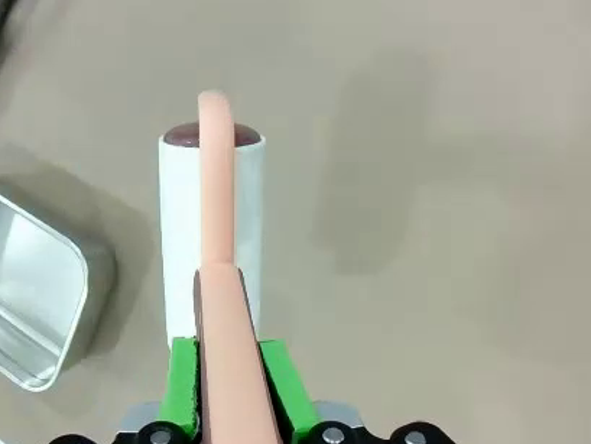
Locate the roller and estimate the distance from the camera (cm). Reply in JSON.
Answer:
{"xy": [240, 217], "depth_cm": 20.1}

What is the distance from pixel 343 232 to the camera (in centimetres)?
35.3

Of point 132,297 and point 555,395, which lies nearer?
point 555,395

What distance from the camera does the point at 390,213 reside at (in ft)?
1.137

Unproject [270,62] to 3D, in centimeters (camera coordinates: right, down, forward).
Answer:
(-1.6, -11.2, 35.7)

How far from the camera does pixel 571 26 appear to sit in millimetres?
316

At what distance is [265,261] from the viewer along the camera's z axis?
36.4cm

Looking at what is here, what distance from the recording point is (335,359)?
1.174 feet

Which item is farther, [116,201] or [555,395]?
[116,201]

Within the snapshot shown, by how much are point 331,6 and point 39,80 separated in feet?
0.809

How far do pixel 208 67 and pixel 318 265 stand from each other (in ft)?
0.531

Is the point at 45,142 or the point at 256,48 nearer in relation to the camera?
the point at 256,48

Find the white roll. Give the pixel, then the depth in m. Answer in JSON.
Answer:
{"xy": [178, 230], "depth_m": 0.202}

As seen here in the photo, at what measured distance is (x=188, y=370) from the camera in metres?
0.137

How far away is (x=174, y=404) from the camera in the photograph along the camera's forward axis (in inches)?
4.72

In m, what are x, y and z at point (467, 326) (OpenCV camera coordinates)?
(0.118, 0.069, 0.340)

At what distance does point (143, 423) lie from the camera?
11.6 cm

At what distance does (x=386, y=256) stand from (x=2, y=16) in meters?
0.392

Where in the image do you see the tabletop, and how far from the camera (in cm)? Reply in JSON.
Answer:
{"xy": [474, 174], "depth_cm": 33.5}

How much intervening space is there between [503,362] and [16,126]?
1.403 feet
